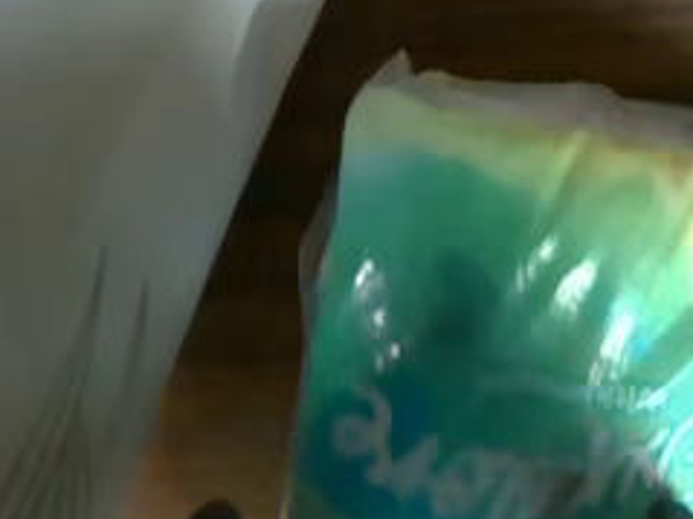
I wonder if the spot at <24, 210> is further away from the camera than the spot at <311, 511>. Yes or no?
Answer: no
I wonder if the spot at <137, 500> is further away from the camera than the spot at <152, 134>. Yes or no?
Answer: yes
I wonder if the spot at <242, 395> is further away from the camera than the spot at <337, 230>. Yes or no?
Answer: yes
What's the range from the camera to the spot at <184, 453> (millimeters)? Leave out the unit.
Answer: 124
